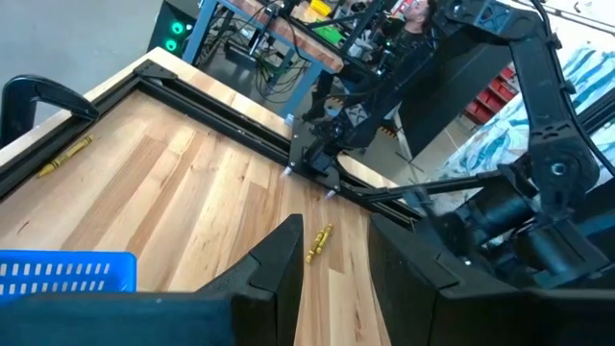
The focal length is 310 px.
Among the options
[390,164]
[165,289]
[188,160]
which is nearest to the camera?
[165,289]

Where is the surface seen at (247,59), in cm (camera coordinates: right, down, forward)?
(-53.3, -100.0, 266.9)

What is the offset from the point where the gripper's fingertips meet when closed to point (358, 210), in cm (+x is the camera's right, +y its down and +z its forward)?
(9.9, 5.9, 58.1)

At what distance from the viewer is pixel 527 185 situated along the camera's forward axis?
384mm

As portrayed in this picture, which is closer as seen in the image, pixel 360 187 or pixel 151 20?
pixel 360 187

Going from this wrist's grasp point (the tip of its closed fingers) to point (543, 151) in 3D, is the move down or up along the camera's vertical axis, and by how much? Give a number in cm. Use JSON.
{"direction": "up", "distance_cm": 4.7}

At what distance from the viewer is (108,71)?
188.3 cm

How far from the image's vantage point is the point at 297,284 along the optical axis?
0.087m

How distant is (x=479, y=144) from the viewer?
300.8cm

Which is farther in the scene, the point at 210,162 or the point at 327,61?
the point at 327,61

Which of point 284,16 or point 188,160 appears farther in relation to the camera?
point 284,16

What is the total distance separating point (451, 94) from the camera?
363.4cm

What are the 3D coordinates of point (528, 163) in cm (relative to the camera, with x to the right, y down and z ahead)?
(27.8, -1.5, 39.2)

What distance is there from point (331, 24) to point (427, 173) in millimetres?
2444

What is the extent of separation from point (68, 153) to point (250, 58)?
250.2cm

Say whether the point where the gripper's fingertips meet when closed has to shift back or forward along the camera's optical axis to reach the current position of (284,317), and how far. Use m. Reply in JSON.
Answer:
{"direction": "back", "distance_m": 0.042}

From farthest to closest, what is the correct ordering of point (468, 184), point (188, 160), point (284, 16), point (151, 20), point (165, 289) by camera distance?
point (151, 20) > point (284, 16) > point (468, 184) > point (188, 160) > point (165, 289)

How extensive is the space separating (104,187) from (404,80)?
0.469 m

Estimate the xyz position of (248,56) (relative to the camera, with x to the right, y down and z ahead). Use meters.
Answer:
(-0.526, -1.028, 2.676)

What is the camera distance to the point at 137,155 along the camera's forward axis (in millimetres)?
452

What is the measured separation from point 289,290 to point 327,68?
1630 mm

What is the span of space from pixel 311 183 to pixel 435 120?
11.237 ft

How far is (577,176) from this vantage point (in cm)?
33.9

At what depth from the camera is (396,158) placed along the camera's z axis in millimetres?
3486

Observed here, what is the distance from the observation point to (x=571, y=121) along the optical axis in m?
0.352

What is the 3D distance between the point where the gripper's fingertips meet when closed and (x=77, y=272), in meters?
0.285

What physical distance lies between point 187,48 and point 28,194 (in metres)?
1.381
